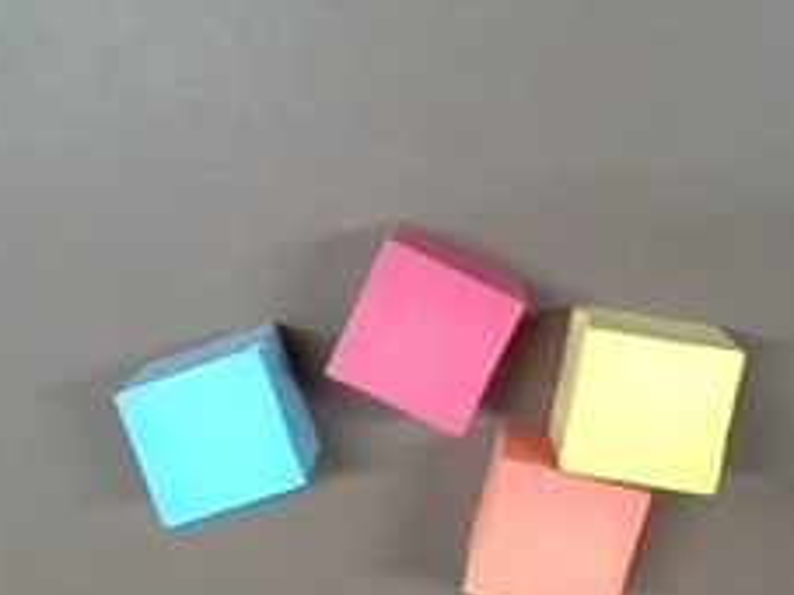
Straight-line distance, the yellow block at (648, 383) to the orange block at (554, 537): 0.07 m.
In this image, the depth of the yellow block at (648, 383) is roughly 0.53 m.
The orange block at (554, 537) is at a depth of 0.55 m.
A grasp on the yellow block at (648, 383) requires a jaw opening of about 0.07 m.
